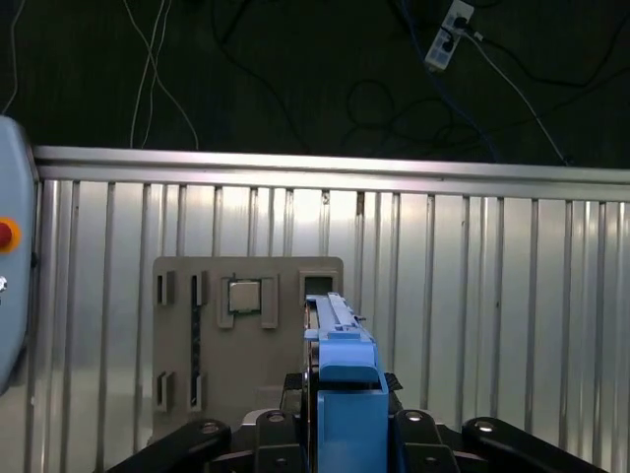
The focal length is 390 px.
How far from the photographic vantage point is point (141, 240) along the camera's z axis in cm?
43.6

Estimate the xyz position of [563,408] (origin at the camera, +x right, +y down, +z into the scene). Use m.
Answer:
(0.287, 0.191, 0.442)

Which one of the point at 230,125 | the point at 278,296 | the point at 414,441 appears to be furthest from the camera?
the point at 230,125

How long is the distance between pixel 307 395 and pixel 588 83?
1.607 metres

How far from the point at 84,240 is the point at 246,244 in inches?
7.18

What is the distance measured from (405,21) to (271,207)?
1.135 meters

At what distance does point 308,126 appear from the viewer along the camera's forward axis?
1274mm

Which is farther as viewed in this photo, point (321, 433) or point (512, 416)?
point (512, 416)

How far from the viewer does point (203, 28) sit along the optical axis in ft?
4.180

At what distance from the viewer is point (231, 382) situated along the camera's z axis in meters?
0.424

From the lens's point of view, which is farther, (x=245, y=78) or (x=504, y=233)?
(x=245, y=78)

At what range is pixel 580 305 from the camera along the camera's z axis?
444 millimetres

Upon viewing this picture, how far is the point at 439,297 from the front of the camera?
0.441m

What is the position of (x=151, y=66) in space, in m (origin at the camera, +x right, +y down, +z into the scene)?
(-0.532, -0.574, 1.276)

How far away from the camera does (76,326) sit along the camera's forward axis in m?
0.432

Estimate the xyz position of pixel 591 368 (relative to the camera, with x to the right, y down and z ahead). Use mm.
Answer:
(319, 146, 443)

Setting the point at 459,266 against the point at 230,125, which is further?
the point at 230,125

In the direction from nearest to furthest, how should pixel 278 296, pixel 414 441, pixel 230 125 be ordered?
pixel 414 441
pixel 278 296
pixel 230 125

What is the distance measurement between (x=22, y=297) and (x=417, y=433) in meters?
0.442

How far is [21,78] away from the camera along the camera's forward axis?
1276 mm

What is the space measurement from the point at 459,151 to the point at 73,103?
1282 mm

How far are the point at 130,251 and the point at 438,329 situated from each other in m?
0.357

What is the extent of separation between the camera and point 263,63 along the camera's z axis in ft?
4.173
